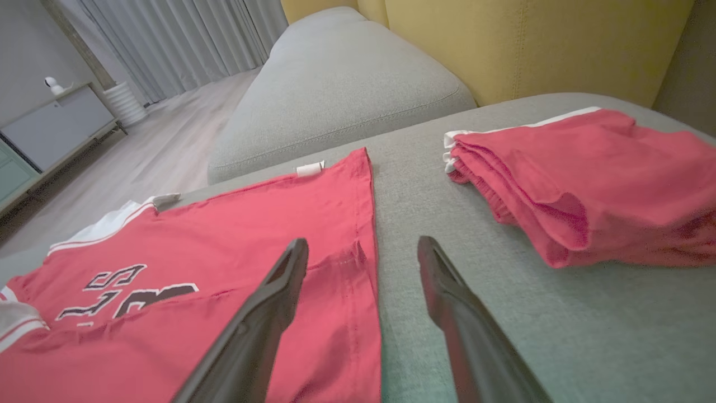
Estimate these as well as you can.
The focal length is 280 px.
Need the farther of the jersey near (235, 246) and the point at (303, 312) from the camera.
Answer: the jersey near (235, 246)
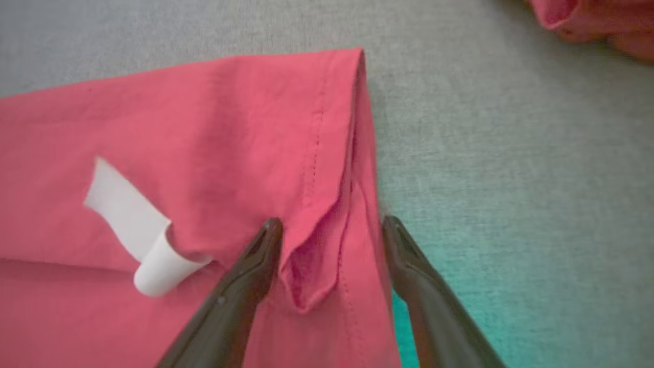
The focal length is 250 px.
Need the farther of the point at (537, 37) and the point at (86, 321) from the camera.
Answer: the point at (537, 37)
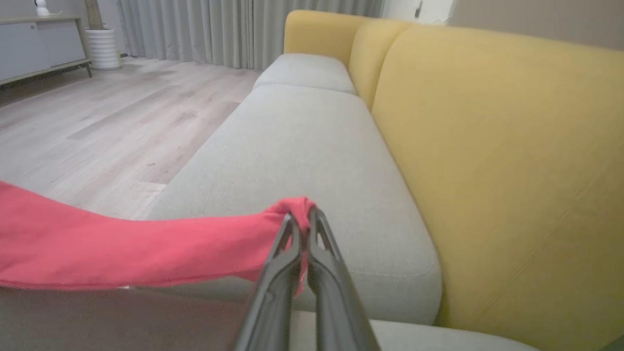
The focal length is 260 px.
Need the farther of the grey seat near (301, 144) and the point at (389, 129) from the camera.
Answer: the point at (389, 129)
